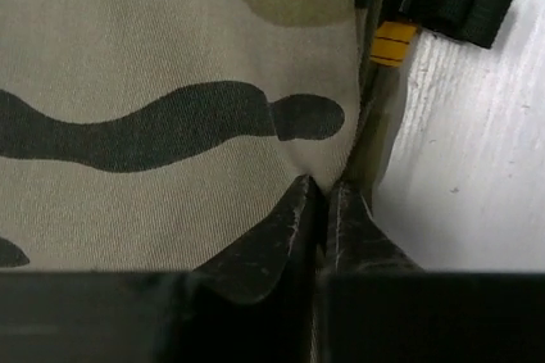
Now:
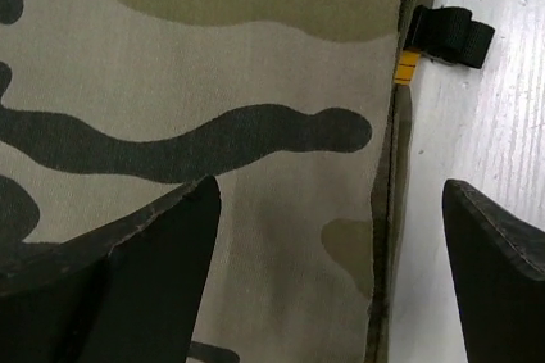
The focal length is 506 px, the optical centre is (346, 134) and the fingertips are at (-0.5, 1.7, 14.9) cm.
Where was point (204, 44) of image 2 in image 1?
[151, 9]
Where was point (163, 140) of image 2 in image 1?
[106, 122]
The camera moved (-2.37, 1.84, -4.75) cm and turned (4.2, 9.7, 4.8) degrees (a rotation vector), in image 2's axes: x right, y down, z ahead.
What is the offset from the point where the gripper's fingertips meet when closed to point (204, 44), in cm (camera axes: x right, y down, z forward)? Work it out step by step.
Match in image 1: (151, 9)
Lens distortion: small
Without the rotation = (151, 9) rotated by (-4.2, -9.7, -4.8) degrees = (39, 60)
Disparity in x = 39 − 204 = -165 px
Pixels from centre = 39 − 346 = -307 px
Depth = (focal length × move right − pixels from centre × move ahead) ÷ disparity = (506 × (-2.37) − (-307) × (-4.75)) ÷ (-165) = (-1199.22 − 1458.25) ÷ (-165) = -2657.47 ÷ (-165) = 16.1 cm
Right of the camera = (x − centre x) × depth ÷ focal length = (204 − 346) × 16.1 ÷ 506 = -4.5 cm
Down from the camera = (y − centre y) × depth ÷ focal length = (44 − 134) × 16.1 ÷ 506 = -2.9 cm
From the fingertips = (right, down, depth) − fingertips = (-4.5, -2.9, 16.1) − (-0.5, 1.7, 14.9) = (-4.0, -4.6, 1.2) cm
If I closed now, would that point be between the fingertips? no
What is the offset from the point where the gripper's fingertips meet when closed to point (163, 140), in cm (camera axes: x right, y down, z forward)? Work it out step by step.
Match in image 1: (106, 122)
Lens distortion: small
Without the rotation = (106, 122) rotated by (-4.2, -9.7, -4.8) degrees = (-9, 186)
Disparity in x = -9 − 163 = -172 px
Pixels from centre = -9 − 346 = -355 px
Depth = (focal length × move right − pixels from centre × move ahead) ÷ disparity = (506 × (-2.37) − (-355) × (-4.75)) ÷ (-172) = (-1199.22 − 1686.25) ÷ (-172) = -2885.47 ÷ (-172) = 16.8 cm
Right of the camera = (x − centre x) × depth ÷ focal length = (163 − 346) × 16.8 ÷ 506 = -6.1 cm
Down from the camera = (y − centre y) × depth ÷ focal length = (140 − 134) × 16.8 ÷ 506 = 0.2 cm
From the fingertips = (right, down, depth) − fingertips = (-6.1, 0.2, 16.8) − (-0.5, 1.7, 14.9) = (-5.6, -1.5, 1.9) cm
If I closed now, would that point be between the fingertips? no
